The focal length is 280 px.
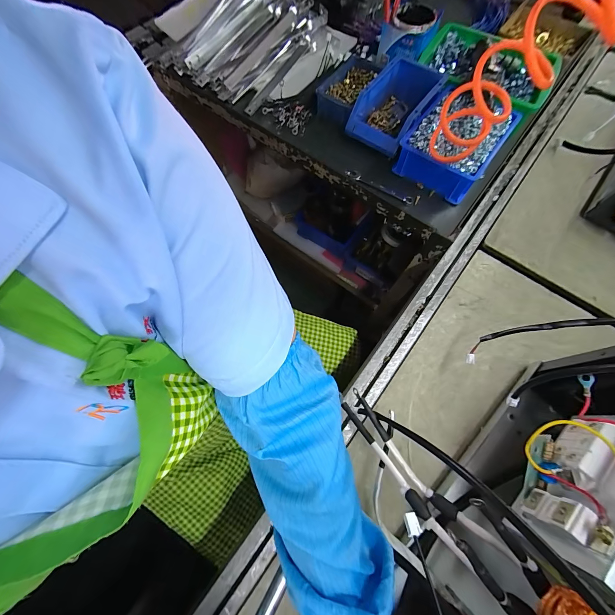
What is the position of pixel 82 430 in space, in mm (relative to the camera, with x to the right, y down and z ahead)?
(-133, 73, 164)

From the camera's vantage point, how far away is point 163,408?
6.98 inches

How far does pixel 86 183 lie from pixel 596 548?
1.342 ft

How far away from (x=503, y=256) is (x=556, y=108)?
416 mm

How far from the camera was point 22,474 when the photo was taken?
15.1 cm

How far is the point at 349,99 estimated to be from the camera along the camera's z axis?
572 millimetres

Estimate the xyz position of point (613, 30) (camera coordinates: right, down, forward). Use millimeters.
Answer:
(291, -264, 264)

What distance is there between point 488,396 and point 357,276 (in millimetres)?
570

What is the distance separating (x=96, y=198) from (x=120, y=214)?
10 millimetres

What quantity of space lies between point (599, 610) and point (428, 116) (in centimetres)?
60.6

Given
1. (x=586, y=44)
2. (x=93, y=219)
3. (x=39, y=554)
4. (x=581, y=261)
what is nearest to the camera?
(x=93, y=219)

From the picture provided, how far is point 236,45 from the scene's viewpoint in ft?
2.117

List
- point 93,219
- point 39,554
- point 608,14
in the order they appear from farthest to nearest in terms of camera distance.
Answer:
point 608,14 → point 39,554 → point 93,219

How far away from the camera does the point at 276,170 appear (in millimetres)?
911

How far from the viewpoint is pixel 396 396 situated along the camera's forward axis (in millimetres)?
411

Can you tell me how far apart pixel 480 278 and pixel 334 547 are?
0.445 m

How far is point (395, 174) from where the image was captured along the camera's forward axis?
54.1cm

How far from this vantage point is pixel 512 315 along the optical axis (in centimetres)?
44.8

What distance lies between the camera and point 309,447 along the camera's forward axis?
234 millimetres

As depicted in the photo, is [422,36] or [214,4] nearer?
[422,36]

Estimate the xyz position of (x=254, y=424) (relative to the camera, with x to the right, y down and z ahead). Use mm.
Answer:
(-42, 92, 218)

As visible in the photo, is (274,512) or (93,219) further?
(274,512)

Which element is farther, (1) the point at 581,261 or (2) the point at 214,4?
(2) the point at 214,4
